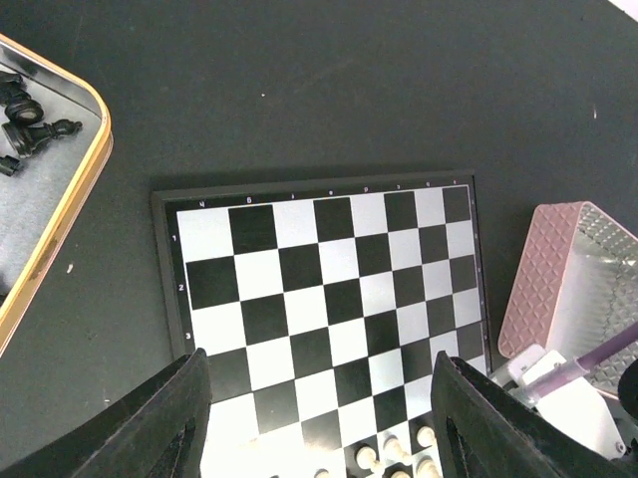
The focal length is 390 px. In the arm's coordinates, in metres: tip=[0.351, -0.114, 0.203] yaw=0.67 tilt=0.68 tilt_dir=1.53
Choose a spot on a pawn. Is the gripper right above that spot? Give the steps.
Pawn: at (27, 138)
Where the gripper would land: (198, 303)
Error right in the image ≈ -0.094 m
Error up in the image ≈ 0.094 m
Image right, in the arm's axes = (cos(yaw), sin(yaw)) = (cos(0.67), sin(0.67)) = (0.784, 0.621)
Image up, in the arm's axes = (-sin(yaw), cos(yaw)) = (-0.621, 0.784)
Move = error right × image right + error up × image up = -0.094 × (0.784, 0.621) + 0.094 × (-0.621, 0.784) = (-0.132, 0.015) m
Goal = tip + move = (0.351, -0.114) + (-0.132, 0.015) = (0.219, -0.099) m
Length of the move = √((-0.132)² + 0.015²) = 0.133 m
Lined up (within 0.02 m)? 0.133 ≥ 0.02, so no
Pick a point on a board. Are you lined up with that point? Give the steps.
Board: at (322, 293)
Where the gripper would land: (198, 303)
Error right in the image ≈ 0.089 m
Error up in the image ≈ 0.005 m
Image right, in the arm's axes = (cos(yaw), sin(yaw)) = (cos(0.67), sin(0.67)) = (0.784, 0.621)
Image up, in the arm's axes = (-sin(yaw), cos(yaw)) = (-0.621, 0.784)
Move = error right × image right + error up × image up = 0.089 × (0.784, 0.621) + 0.005 × (-0.621, 0.784) = (0.067, 0.059) m
Goal = tip + move = (0.351, -0.114) + (0.067, 0.059) = (0.418, -0.055) m
Length of the move = √(0.067² + 0.059²) = 0.089 m
Lined up (within 0.02 m)? 0.089 ≥ 0.02, so no
